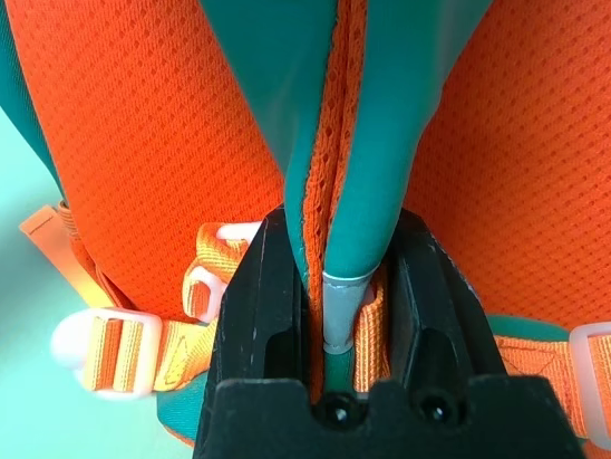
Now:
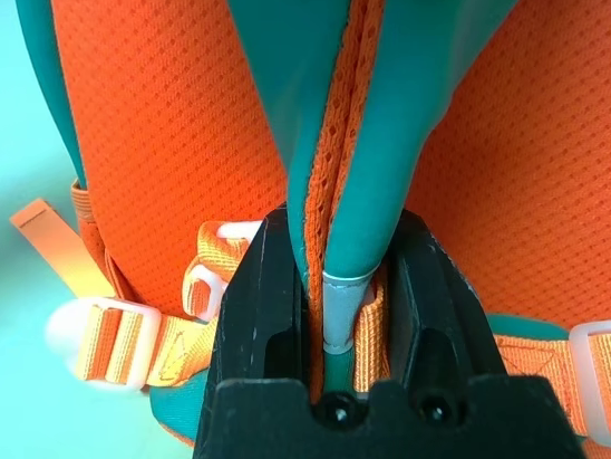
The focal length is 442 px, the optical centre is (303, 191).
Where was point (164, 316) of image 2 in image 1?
[165, 322]
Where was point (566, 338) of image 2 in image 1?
[567, 340]
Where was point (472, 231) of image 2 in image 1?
[469, 232]
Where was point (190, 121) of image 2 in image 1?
[181, 124]
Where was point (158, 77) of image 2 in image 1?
[149, 84]
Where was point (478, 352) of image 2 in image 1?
on the gripper
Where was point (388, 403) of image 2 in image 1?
on the gripper
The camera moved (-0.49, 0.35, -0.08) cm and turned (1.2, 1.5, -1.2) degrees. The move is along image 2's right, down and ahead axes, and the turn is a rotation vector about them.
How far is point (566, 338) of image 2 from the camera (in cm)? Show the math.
In image 1: (567, 340)
Lens distortion: small
With the camera's turn undone = (567, 340) rotated by (-1.2, -1.5, 1.2) degrees = (550, 353)
Shift in x = 550 - 566 = -16 px
Pixels from centre = 550 - 303 = 247 px
Depth = (focal length * move right - pixels from centre * move ahead) / shift = (442 * (-0.49) - 247 * (-0.08)) / (-16) = (-216.58 - (-19.76)) / (-16) = -196.82 / (-16) = 12.3 cm
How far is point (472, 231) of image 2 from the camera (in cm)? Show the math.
In image 1: (469, 232)
Lens distortion: small
With the camera's turn undone = (469, 232) rotated by (-1.2, -1.5, 1.2) degrees = (455, 244)
Shift in x = 455 - 472 = -17 px
Pixels from centre = 455 - 303 = 152 px
Depth = (focal length * move right - pixels from centre * move ahead) / shift = (442 * (-0.49) - 152 * (-0.08)) / (-17) = (-216.58 - (-12.16)) / (-17) = -204.42 / (-17) = 12.0 cm
